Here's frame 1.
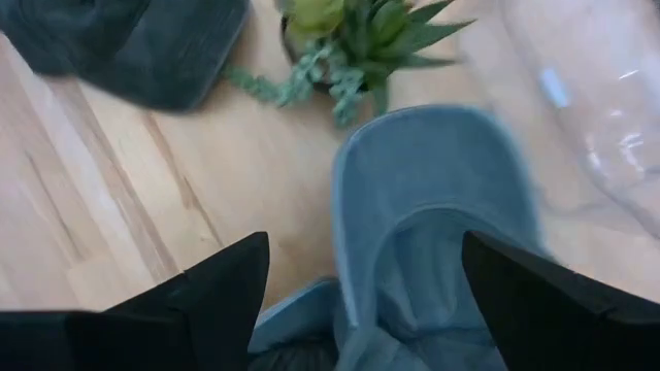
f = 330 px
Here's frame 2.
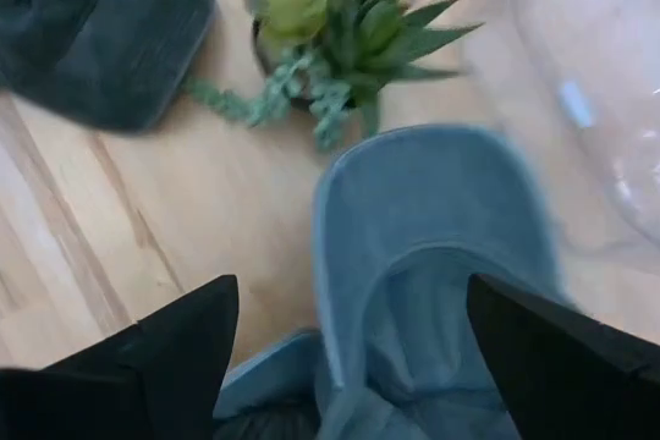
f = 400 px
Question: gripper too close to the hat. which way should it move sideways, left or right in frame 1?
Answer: Right

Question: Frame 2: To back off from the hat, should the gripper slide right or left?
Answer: Right

